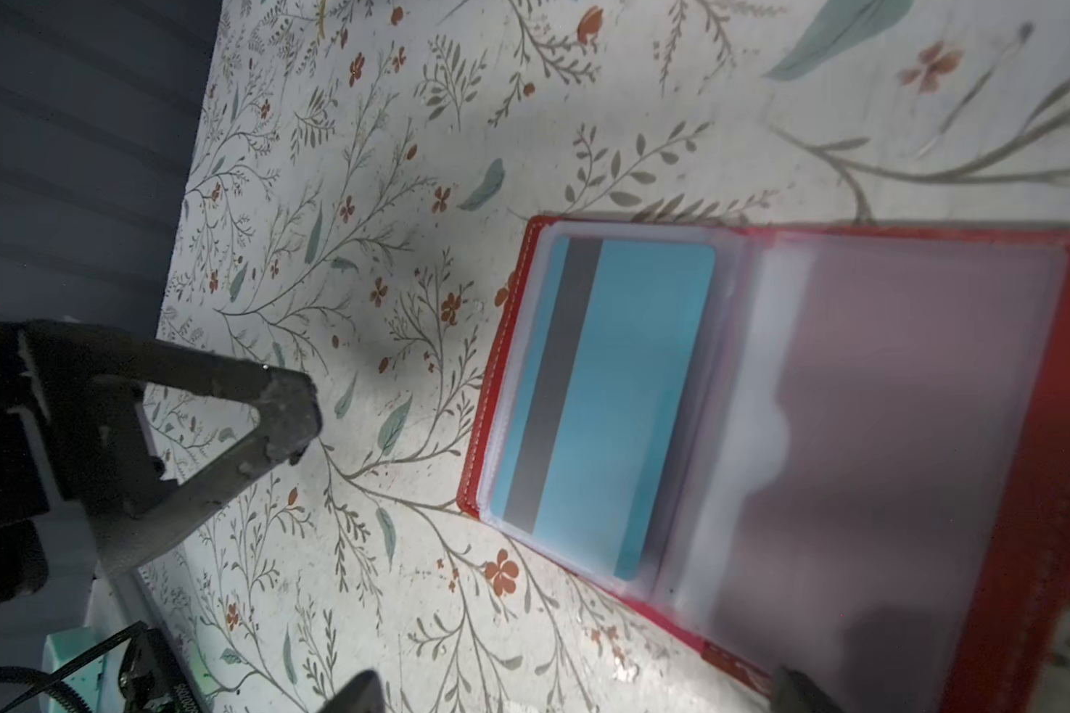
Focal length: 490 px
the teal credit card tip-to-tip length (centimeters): 8.8
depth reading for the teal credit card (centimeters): 14.0
